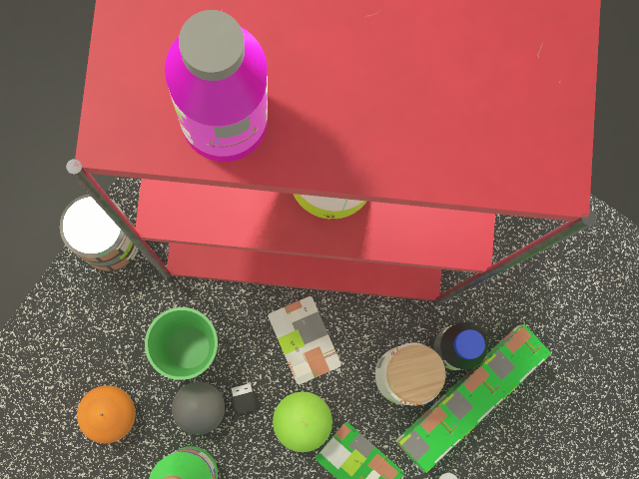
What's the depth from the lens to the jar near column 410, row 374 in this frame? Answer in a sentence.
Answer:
It's 104.8cm away.
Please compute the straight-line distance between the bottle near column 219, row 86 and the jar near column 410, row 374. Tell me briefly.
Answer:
Estimated: 60.9cm.
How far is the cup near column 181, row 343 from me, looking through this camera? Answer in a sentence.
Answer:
The depth is 114.5cm.
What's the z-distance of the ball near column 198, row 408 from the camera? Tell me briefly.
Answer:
Looks like 108.4cm.
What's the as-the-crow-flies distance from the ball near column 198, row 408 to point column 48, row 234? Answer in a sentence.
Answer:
The distance is about 102.1cm.
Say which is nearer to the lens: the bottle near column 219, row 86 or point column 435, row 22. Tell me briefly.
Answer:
The bottle near column 219, row 86, I think.
